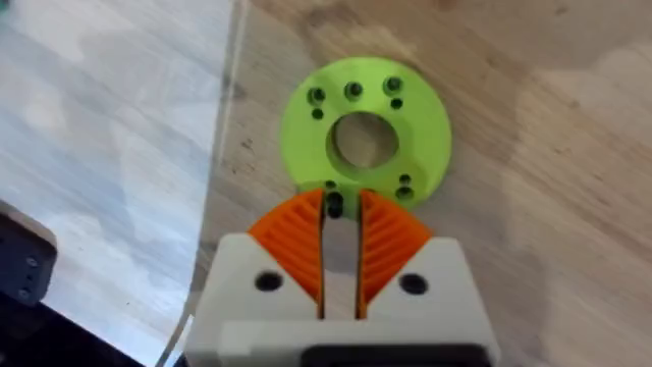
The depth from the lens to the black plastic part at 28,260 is 28.9 centimetres.
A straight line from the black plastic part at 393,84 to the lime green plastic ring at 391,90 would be 0.3 centimetres long.
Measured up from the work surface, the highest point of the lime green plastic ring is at 4.1 centimetres.
